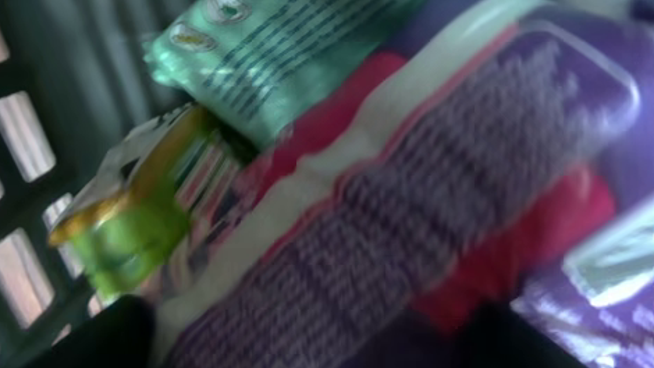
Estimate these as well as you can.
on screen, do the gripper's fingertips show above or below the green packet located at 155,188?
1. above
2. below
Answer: 2
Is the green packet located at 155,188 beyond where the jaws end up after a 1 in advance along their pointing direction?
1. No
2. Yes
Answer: 2
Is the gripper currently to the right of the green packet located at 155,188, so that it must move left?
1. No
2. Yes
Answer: 2
